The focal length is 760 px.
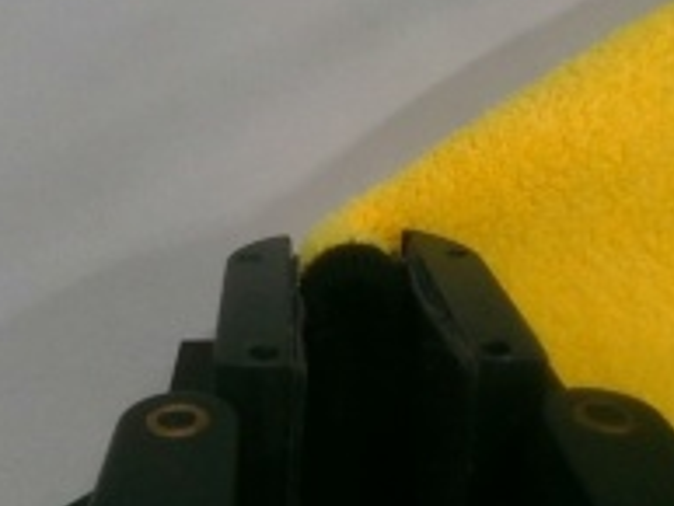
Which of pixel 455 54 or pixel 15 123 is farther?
pixel 455 54

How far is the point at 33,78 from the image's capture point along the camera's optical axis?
0.124 meters

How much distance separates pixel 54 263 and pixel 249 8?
61mm

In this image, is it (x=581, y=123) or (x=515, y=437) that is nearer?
(x=515, y=437)

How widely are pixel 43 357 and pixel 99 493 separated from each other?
0.054m

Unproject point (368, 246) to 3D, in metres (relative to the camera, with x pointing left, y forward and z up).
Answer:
(-0.004, 0.095, 0.001)

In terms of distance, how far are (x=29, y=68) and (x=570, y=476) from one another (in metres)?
0.107

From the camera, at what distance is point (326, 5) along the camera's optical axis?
14.5 centimetres

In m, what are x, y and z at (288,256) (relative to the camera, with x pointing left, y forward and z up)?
(0.006, 0.093, 0.000)

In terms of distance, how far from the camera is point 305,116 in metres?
0.134

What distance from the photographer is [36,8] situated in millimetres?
130

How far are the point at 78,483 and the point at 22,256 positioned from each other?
0.035m

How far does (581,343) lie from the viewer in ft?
0.342

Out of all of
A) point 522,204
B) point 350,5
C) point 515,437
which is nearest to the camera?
point 515,437

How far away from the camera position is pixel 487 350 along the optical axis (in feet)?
0.244

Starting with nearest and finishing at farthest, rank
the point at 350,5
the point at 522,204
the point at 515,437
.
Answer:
the point at 515,437 → the point at 522,204 → the point at 350,5

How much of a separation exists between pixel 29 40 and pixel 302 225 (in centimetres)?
5.7

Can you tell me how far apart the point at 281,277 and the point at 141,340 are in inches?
1.33

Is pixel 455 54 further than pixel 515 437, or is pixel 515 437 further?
pixel 455 54

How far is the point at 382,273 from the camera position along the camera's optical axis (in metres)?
0.092

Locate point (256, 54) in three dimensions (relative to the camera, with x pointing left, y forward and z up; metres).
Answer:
(0.015, 0.137, 0.036)

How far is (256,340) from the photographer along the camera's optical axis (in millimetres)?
76

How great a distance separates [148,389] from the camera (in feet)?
0.357
